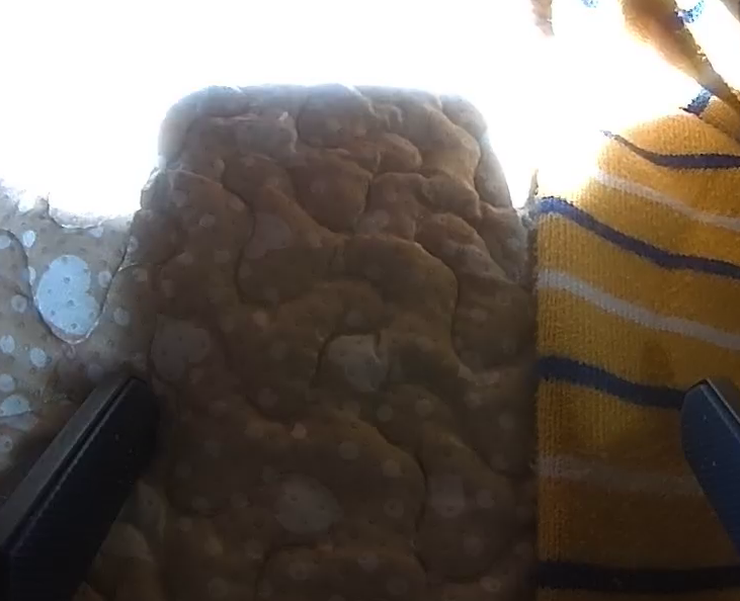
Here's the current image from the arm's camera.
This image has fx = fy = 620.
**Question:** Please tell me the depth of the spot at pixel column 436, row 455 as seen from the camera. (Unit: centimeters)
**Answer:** That's 11.6 centimeters.

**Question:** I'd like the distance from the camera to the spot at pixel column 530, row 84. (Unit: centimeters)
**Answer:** Looks like 18.1 centimeters.

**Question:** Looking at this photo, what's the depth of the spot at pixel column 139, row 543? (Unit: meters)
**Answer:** I'd say 0.096 meters.

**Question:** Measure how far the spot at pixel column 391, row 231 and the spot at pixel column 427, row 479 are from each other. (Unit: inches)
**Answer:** roughly 2.2 inches

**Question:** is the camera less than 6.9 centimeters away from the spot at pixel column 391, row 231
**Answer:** No.

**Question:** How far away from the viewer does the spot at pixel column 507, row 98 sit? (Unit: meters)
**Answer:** Roughly 0.175 meters.

